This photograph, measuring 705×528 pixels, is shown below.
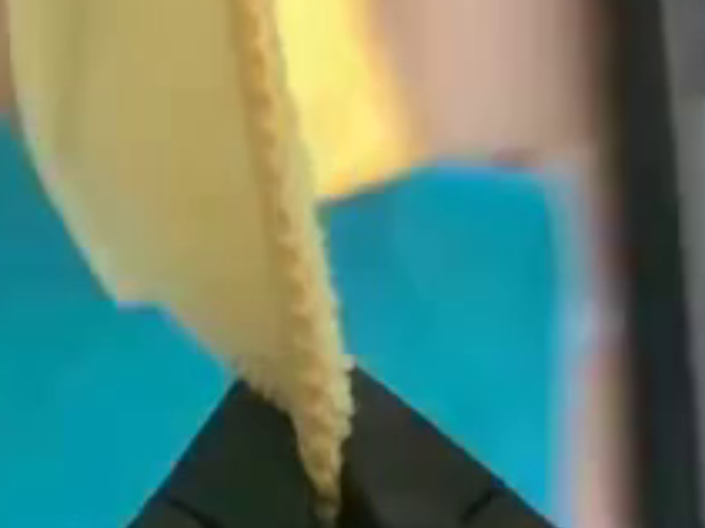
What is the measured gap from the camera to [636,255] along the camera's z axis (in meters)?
0.370

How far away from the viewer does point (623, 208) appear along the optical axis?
0.369m

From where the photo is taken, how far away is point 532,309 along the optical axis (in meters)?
0.352

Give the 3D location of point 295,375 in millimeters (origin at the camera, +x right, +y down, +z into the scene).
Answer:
(-5, 10, 94)

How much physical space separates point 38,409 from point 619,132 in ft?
0.679

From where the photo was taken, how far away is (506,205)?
34.6 centimetres

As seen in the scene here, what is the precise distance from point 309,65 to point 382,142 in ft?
0.106

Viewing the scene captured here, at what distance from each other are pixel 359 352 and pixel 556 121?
0.332ft

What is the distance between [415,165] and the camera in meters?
0.331

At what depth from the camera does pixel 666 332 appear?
1.220ft

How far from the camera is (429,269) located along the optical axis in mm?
333

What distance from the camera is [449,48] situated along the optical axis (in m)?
0.337

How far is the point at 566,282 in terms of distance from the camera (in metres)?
0.360

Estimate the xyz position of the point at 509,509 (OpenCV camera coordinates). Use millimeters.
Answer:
(10, 16, 76)

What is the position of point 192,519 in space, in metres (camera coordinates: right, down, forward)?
(-0.011, 0.017, 0.071)
